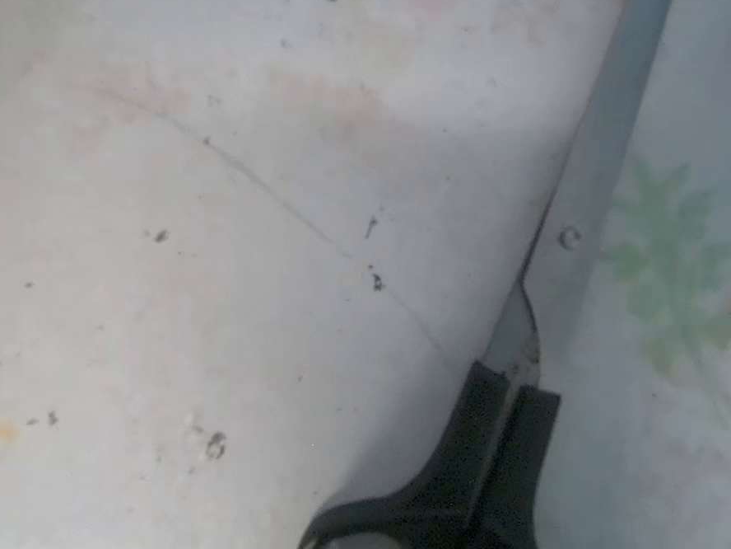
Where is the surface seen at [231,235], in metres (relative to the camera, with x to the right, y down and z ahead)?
(-0.024, -0.007, 0.102)

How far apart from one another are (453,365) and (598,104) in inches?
1.98

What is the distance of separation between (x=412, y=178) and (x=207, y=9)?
4.6 centimetres

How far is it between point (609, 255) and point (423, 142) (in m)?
0.04

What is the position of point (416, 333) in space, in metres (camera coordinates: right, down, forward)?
(0.010, 0.010, 0.101)

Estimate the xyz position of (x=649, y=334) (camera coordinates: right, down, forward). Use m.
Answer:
(0.051, 0.010, 0.098)

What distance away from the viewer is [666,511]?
3.97 inches

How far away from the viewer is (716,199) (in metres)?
0.10

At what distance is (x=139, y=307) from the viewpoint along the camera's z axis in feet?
0.34

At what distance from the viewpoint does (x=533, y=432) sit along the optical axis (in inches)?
3.89

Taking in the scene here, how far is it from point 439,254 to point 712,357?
52 mm

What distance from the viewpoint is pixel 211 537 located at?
108 mm

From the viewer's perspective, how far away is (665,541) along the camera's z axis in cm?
10.1

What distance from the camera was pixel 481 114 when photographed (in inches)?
3.80

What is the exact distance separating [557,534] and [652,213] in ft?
0.19

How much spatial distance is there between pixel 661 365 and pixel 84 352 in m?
0.11

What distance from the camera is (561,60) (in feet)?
0.31

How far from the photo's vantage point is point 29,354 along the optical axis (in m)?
0.11
